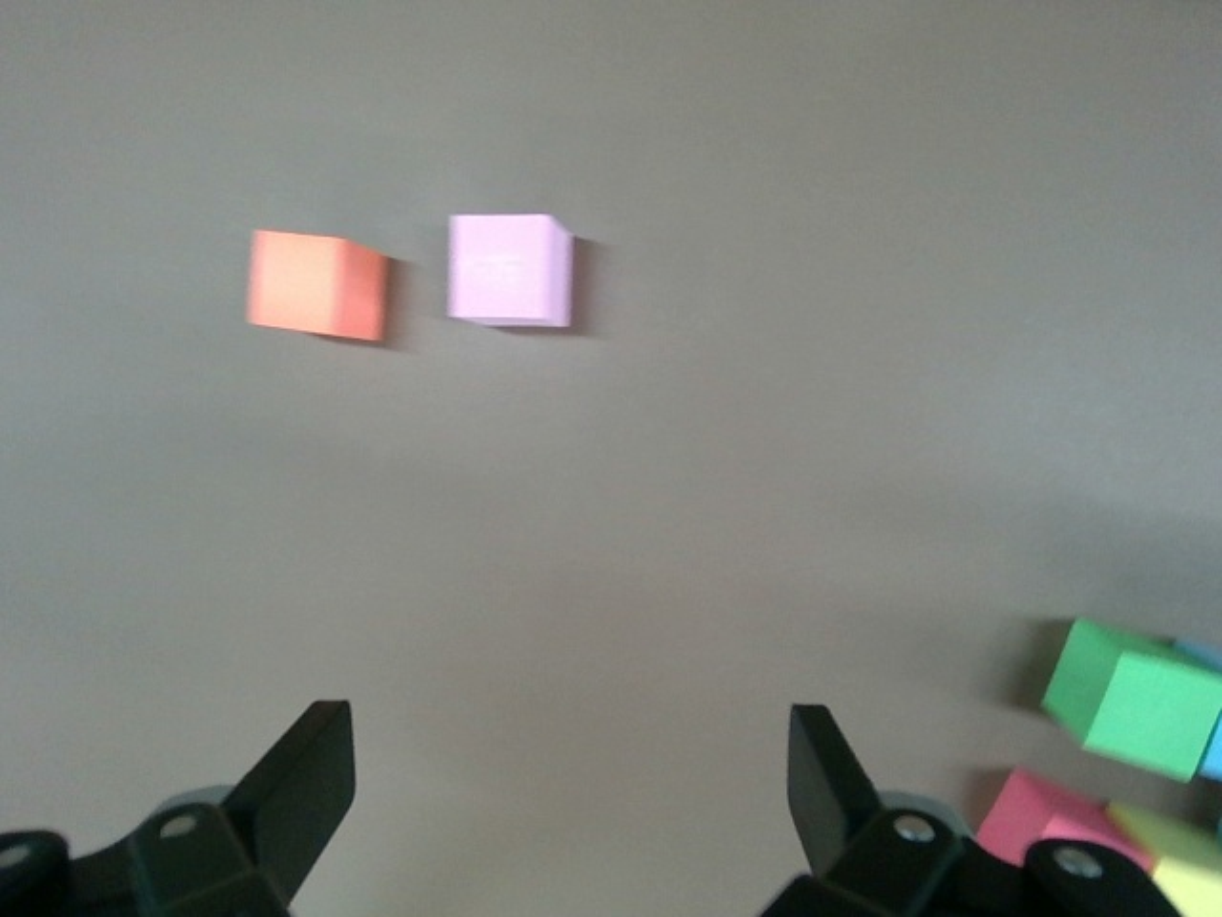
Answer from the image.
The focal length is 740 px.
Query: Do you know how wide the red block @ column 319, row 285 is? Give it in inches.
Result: 2.4 inches
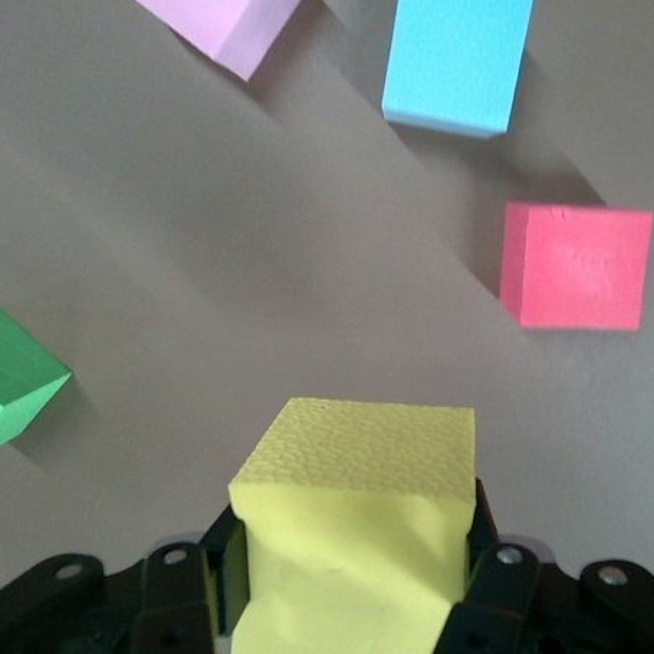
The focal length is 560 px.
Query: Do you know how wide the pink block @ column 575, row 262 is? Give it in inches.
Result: 2.9 inches
